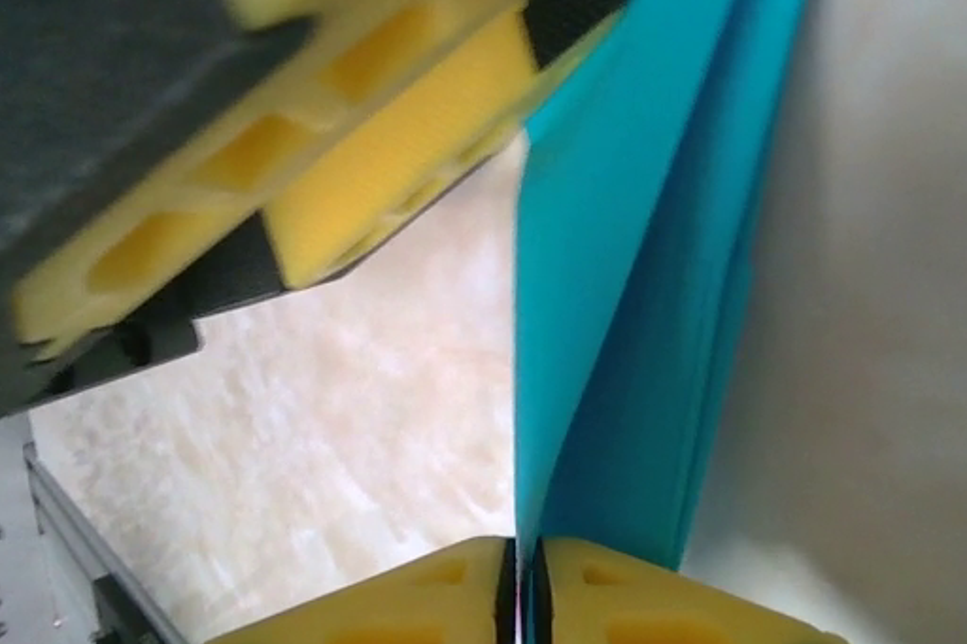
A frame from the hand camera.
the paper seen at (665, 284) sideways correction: right: 1.8 cm
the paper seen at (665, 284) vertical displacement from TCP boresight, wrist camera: up: 3.1 cm
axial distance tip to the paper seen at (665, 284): 2.0 cm
